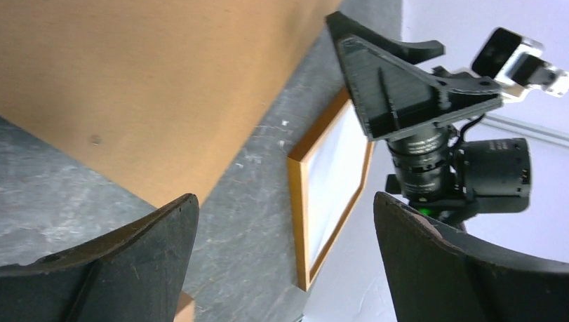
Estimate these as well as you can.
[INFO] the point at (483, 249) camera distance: 0.077 m
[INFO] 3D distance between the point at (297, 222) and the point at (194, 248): 0.226 m
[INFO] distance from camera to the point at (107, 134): 0.157 m
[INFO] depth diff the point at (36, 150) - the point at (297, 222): -0.335 m
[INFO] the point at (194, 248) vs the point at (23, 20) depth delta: 0.153 m
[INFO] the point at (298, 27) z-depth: 0.275 m
